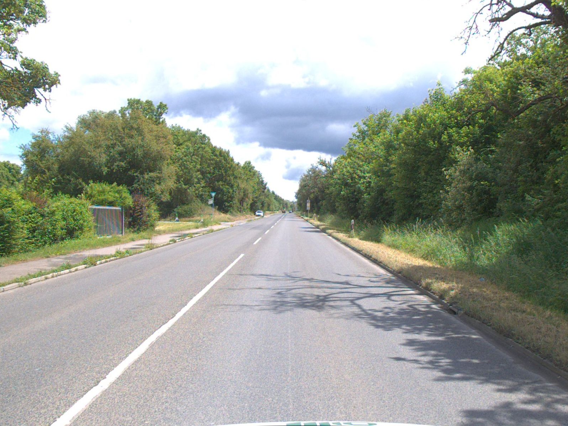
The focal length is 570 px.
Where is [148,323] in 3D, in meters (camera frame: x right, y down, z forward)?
(-1.87, 1.45, 7.98)

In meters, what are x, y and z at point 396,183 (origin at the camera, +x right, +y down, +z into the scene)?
(6.78, -1.67, 34.25)

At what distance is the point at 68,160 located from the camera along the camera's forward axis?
37.1 m

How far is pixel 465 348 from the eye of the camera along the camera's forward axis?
6.54m

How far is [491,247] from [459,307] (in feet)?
27.7

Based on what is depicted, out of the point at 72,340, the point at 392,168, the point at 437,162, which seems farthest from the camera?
the point at 392,168

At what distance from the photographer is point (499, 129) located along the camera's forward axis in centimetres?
2425

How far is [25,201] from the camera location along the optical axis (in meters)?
20.9

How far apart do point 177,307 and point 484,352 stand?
486cm

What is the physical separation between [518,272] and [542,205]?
6.54 m

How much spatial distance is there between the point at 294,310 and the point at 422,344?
8.61ft

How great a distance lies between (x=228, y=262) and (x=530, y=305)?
32.0 ft

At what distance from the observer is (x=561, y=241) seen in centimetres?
1381

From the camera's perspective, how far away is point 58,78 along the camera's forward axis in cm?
1651

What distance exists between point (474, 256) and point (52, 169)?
2900 cm

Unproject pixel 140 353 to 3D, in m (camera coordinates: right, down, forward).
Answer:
(-1.55, 1.45, 6.25)

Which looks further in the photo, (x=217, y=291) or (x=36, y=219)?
(x=36, y=219)

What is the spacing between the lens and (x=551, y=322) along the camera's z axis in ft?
23.9

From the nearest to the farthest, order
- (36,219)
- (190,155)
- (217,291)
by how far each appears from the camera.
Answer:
(217,291), (36,219), (190,155)

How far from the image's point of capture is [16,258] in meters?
18.3

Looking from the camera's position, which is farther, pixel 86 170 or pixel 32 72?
pixel 86 170

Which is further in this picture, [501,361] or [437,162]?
[437,162]

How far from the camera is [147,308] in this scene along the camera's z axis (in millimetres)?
9448
